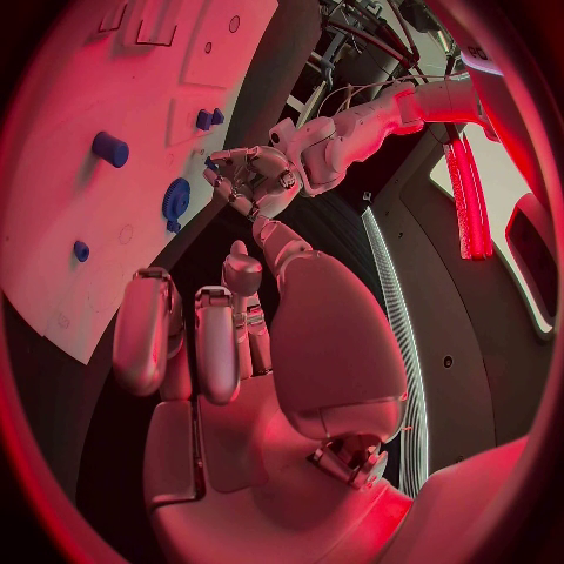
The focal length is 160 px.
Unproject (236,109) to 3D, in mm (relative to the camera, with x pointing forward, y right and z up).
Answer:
(253, -87, 290)

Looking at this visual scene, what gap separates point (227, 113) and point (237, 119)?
0.243ft

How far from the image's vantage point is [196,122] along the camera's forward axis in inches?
6.54

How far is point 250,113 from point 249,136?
92mm

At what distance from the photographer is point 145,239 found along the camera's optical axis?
0.637 feet

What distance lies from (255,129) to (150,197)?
397 millimetres

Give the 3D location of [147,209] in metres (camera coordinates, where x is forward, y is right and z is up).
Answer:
(0.172, -0.186, 0.082)

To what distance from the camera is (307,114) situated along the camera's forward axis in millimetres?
1243

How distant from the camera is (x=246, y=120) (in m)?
0.321

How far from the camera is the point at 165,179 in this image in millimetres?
179

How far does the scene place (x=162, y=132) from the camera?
0.127 meters

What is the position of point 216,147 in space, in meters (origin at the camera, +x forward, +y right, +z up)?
(0.269, -0.126, 0.222)

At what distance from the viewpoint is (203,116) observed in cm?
16.1

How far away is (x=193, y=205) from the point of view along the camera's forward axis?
30.9 cm

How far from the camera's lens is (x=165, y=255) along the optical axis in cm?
29.7
